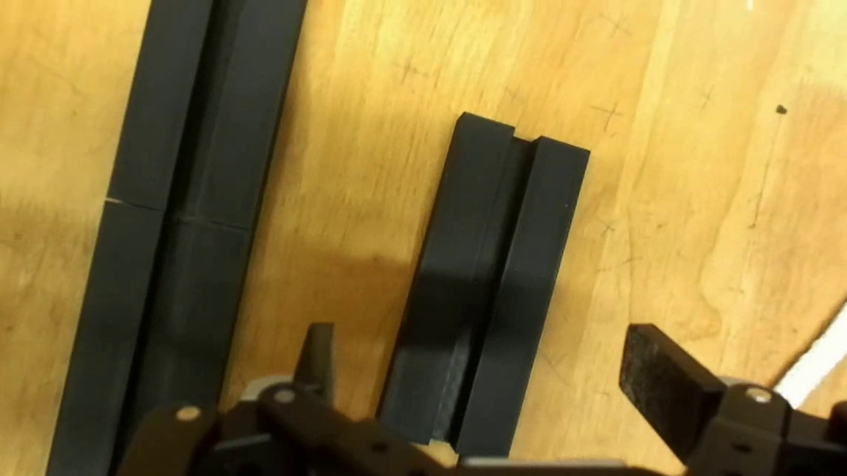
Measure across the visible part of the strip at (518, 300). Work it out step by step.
Real size ≈ 2.6 cm
Edge pixels: (496, 294), (548, 308)
Apparent size = √((548 - 496)² + (308 - 294)²) = 54 px
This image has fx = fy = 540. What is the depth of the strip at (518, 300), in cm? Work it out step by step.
Distance = focal length · real size / apparent size = 540 · 2.6 / 54 = 26.0 cm
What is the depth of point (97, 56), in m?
0.245
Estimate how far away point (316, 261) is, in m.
0.256
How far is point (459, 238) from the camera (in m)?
0.249
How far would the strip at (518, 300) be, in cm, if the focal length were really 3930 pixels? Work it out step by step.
Distance = focal length · real size / apparent size = 3930 · 2.6 / 54 = 189.2 cm
